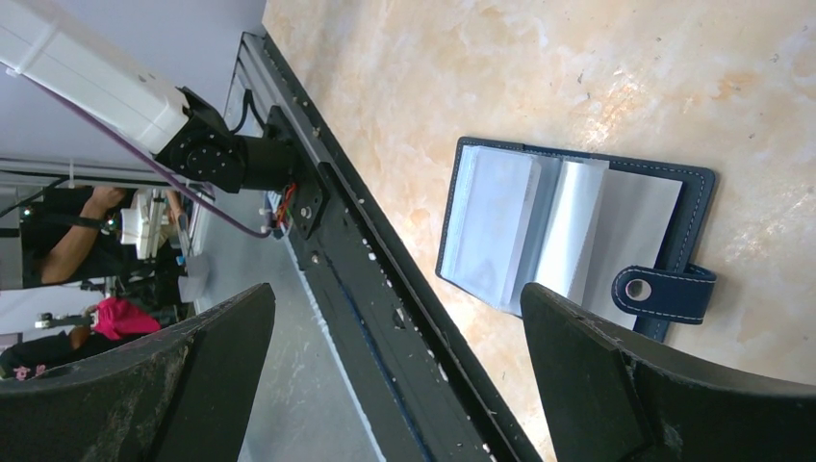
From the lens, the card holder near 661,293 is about 7 inches away.
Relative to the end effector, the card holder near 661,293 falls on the right.
